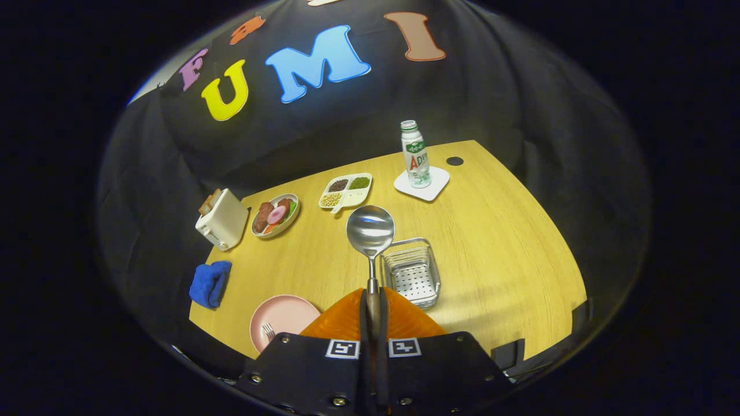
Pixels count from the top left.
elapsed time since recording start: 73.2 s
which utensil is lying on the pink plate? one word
fork
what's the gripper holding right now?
a metal spoon or ladle
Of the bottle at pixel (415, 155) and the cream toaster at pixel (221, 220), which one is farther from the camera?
cream toaster
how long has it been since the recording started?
73.2 s
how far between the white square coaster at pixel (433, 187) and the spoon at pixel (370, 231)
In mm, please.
368
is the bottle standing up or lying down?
The bottle is standing upright.
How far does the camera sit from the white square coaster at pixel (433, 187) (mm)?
472
